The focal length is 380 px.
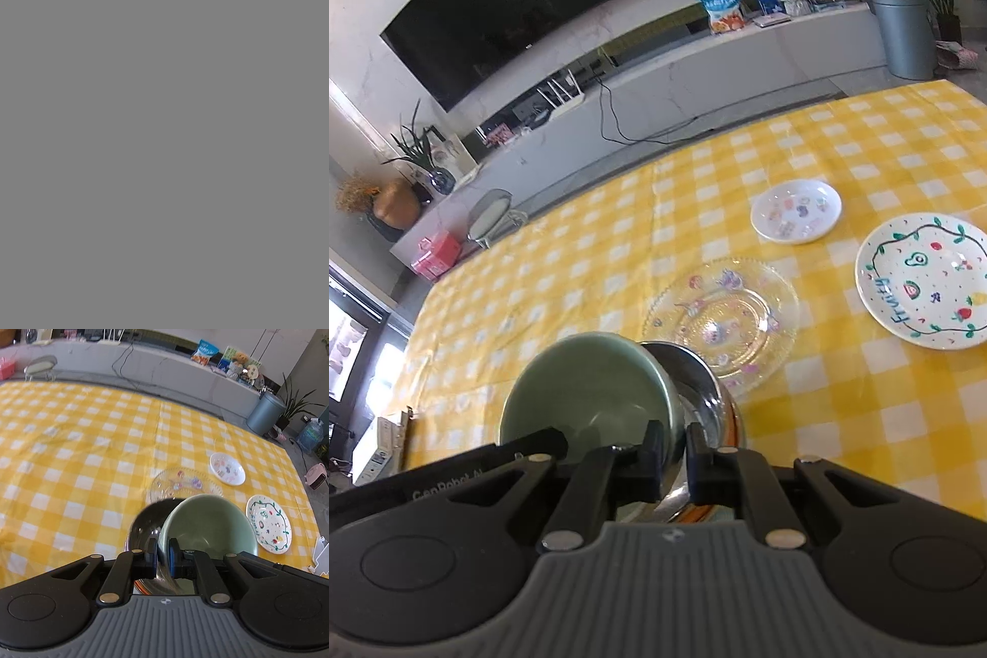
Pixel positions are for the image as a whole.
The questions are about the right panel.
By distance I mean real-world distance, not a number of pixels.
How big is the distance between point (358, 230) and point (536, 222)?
2350 mm

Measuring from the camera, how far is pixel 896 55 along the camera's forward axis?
100.0cm

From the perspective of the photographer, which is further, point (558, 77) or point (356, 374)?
point (356, 374)

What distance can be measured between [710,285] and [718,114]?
1421 millimetres

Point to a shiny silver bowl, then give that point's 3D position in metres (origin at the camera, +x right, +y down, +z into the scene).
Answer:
(707, 400), at (0.024, 0.035, 0.185)

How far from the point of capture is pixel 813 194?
1.199 feet

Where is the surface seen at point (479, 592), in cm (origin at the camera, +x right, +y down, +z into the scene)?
(-2.6, 3.7, 4.0)

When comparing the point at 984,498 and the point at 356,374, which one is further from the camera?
the point at 356,374

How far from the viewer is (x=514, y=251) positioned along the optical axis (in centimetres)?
64.1

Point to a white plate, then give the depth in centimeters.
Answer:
(934, 281), 24.8 centimeters

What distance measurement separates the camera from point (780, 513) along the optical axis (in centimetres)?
6.3

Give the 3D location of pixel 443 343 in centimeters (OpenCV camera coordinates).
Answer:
(-38.6, 2.3, 60.2)

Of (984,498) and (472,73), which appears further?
(472,73)

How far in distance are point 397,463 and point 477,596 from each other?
583 mm

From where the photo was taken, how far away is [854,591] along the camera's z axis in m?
0.039

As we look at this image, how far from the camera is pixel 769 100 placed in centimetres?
134.7

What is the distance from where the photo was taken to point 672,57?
134.0 cm

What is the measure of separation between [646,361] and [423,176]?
247.7cm

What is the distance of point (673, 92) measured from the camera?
1415 millimetres
